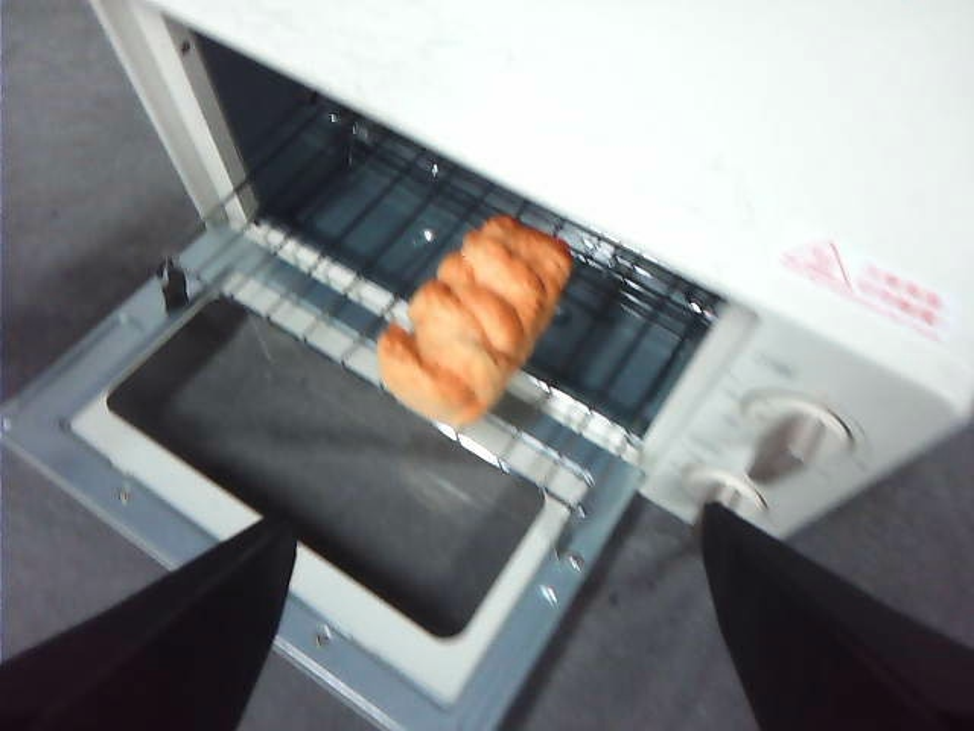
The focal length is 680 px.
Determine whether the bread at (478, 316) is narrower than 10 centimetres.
yes
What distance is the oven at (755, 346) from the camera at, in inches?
8.8 inches
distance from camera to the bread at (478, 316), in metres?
0.295 metres
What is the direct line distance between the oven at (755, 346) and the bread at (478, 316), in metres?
0.118 metres
